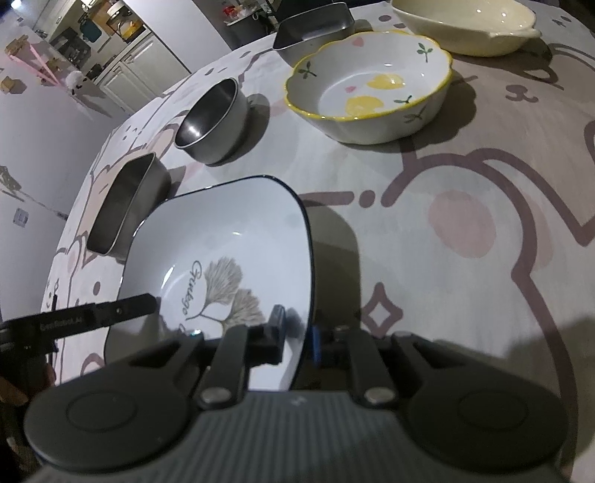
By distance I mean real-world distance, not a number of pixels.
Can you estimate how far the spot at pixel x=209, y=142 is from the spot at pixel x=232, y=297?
~7.1 inches

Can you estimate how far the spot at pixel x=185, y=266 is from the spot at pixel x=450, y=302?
~7.9 inches

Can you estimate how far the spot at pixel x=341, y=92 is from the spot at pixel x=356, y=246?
~7.1 inches

